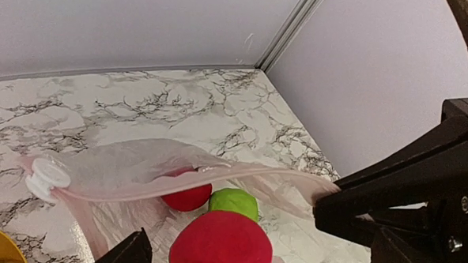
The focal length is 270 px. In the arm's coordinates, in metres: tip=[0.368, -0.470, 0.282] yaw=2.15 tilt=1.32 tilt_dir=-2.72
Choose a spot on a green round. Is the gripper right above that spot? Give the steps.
Green round: pixel (235, 200)
Spot straight below the gripper: below the image
Error right in the image ≈ 0.081 m
Error up in the image ≈ 0.142 m
Image right, in the arm's axes = (cos(yaw), sin(yaw)) = (cos(2.15), sin(2.15)) = (-0.547, 0.837)
Image up, in the arm's axes = (-sin(yaw), cos(yaw)) = (-0.837, -0.547)
Move = error right * image right + error up * image up = 0.081 * (-0.547, 0.837) + 0.142 * (-0.837, -0.547) = (-0.163, -0.010) m
Target = tip + move = (0.368, -0.470) + (-0.163, -0.010) = (0.205, -0.480) m
Distance to move = sqrt((-0.163)^2 + (-0.010)^2) = 0.163 m
Lined up (within 0.02 m)? 0.163 >= 0.02, so no
